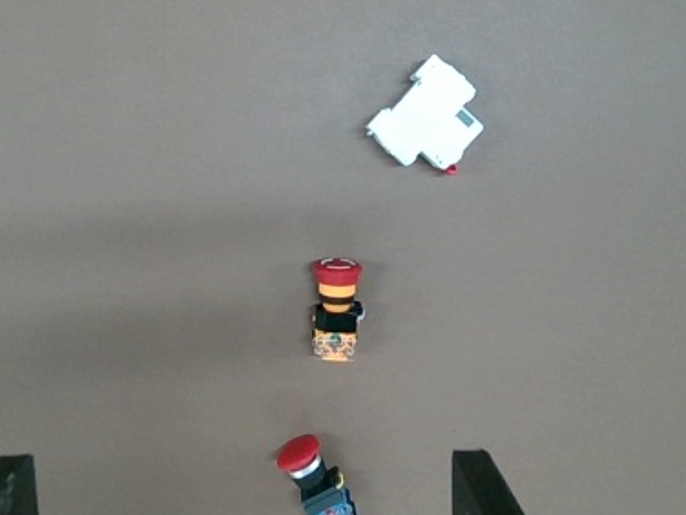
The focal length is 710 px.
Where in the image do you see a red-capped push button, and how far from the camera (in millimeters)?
(316, 488), 591 mm
